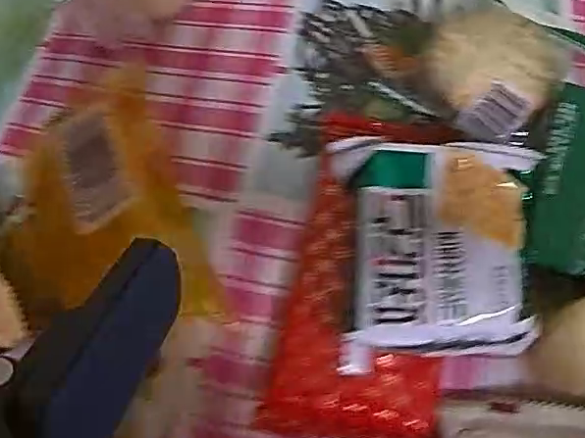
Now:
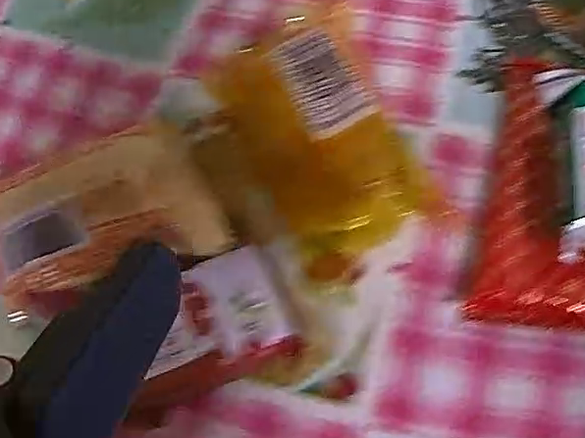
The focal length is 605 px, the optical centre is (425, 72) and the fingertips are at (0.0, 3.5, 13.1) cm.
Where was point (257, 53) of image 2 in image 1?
[52, 133]
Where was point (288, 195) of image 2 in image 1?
[67, 289]
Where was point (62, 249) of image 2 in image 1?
out of view
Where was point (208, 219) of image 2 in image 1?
[8, 309]
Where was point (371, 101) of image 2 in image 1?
[134, 191]
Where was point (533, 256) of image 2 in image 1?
[327, 358]
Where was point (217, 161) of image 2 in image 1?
[21, 247]
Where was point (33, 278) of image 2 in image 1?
out of view
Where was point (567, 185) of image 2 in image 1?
[353, 282]
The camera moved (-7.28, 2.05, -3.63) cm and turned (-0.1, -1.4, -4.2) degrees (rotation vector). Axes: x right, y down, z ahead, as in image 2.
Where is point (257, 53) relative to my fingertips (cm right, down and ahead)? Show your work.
Match in image 1: (52, 133)
Lens distortion: too large to triangulate
Depth ≈ 23.4 cm
Right of the camera ≈ -6.7 cm
Down from the camera ≈ -0.8 cm
From the fingertips = (right, down, depth) − fingertips = (-6.7, -0.8, 23.4) − (0.0, 3.5, 13.1) = (-6.7, -4.3, 10.3) cm
Between the fingers? no
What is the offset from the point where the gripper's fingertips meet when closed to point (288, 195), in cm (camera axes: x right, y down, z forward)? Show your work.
Match in image 1: (67, 289)
Lens distortion: too large to triangulate
Depth ≈ 20.6 cm
Right of the camera ≈ -4.8 cm
Down from the camera ≈ 4.3 cm
From the fingertips = (right, down, depth) − fingertips = (-4.8, 4.3, 20.6) − (0.0, 3.5, 13.1) = (-4.8, 0.8, 7.5) cm
Between the fingers? no
